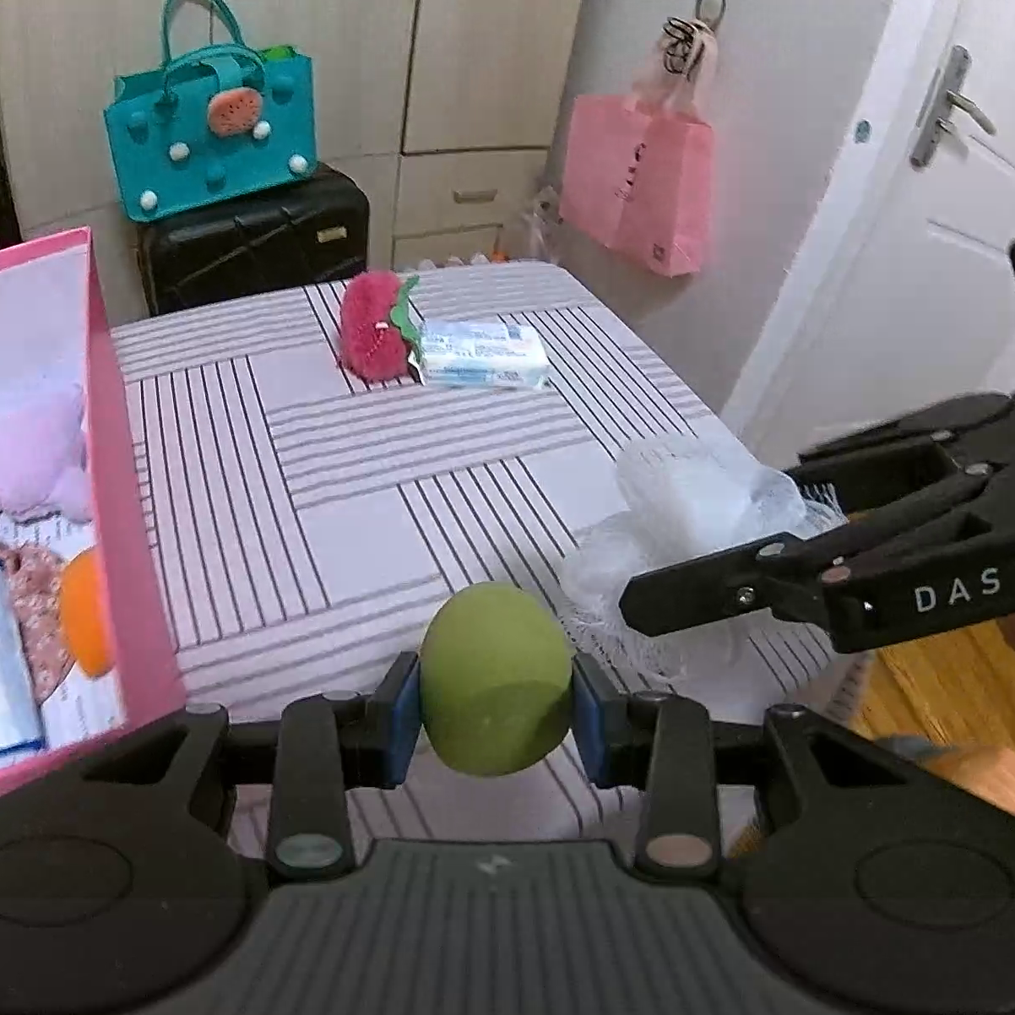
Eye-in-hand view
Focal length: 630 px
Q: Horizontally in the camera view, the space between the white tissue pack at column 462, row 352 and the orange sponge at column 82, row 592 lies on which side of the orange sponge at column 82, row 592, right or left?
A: Right
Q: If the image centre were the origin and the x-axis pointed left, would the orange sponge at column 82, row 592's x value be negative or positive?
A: Positive
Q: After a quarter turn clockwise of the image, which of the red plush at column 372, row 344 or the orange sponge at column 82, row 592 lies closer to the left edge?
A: The orange sponge
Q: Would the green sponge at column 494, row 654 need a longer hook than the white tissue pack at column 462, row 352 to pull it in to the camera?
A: No
